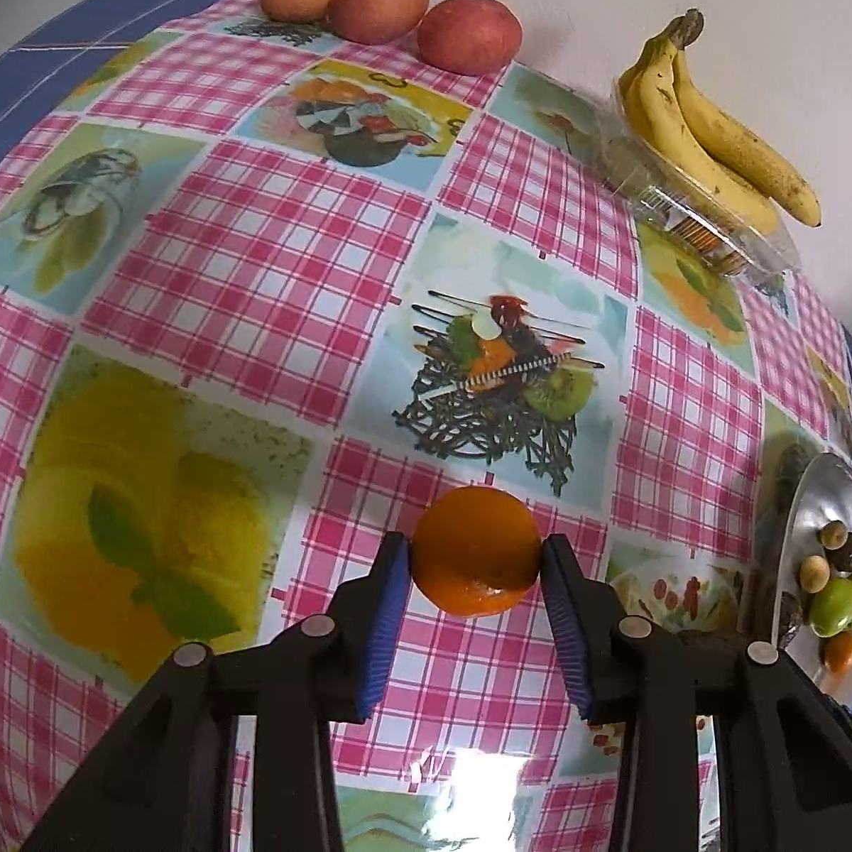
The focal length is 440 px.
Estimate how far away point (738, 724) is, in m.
0.051
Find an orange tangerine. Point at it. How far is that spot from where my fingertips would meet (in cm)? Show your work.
Where the fingertips would meet: at (469, 541), depth ≈ 13.1 cm
Orange tangerine: at (476, 549), depth ≈ 11.2 cm
Ahead = object depth − fingertip depth = 11.2 − 13.1 = -1.9 cm
Right of the fingertips ≈ 0.2 cm
Down from the fingertips ≈ -0.3 cm
Total distance = √(ahead² + right² + down²) = √((-1.9)² + 0.2² + (-0.3)²) = 1.9 cm
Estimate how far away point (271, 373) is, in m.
0.152
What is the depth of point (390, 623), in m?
0.088
